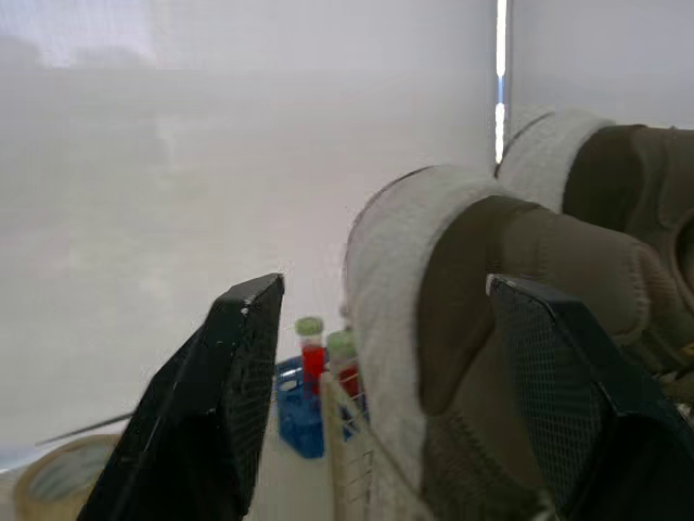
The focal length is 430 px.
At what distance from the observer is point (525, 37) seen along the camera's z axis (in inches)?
31.24

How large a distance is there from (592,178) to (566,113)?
0.148 feet

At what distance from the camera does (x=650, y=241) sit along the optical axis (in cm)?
20.5

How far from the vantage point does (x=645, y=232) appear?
20.6 centimetres

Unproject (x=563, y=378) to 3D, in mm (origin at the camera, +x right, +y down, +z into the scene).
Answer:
(36, 20, 72)

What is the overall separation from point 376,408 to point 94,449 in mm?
461

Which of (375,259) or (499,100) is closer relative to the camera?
(375,259)

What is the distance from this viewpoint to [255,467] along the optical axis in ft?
0.248

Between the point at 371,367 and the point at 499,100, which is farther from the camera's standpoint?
the point at 499,100

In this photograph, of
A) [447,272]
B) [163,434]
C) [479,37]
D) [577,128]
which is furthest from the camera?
[479,37]

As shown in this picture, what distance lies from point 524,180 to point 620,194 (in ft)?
0.161

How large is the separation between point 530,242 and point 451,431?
0.078 metres

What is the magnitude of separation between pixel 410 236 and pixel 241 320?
4.52 inches

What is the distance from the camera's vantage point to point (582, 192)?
0.752 ft

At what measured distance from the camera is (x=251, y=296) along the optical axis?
82 millimetres

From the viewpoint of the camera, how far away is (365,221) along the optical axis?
0.659 ft

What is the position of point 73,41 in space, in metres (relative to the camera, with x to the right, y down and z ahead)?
(-0.310, -0.244, 0.472)

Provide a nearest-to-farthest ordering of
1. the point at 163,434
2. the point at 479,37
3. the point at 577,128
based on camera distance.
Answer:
the point at 163,434
the point at 577,128
the point at 479,37

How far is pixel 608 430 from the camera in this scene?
0.198 feet

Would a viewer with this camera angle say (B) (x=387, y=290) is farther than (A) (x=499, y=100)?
No

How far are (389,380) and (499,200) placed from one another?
3.55 inches

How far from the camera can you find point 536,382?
81 millimetres

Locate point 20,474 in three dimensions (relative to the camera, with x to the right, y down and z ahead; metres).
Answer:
(-0.424, 0.277, 0.541)
